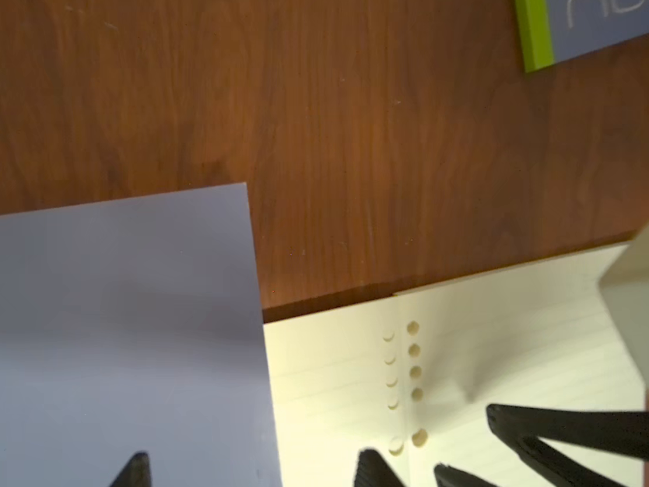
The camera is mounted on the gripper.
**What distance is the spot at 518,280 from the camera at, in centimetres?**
~20.4 cm

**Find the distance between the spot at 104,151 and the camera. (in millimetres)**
~124 mm

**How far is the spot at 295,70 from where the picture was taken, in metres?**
~0.149 m

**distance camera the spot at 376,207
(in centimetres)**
~17.0 cm

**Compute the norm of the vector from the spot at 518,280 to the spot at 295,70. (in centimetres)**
~13.9 cm

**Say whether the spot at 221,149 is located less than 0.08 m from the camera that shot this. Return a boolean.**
False

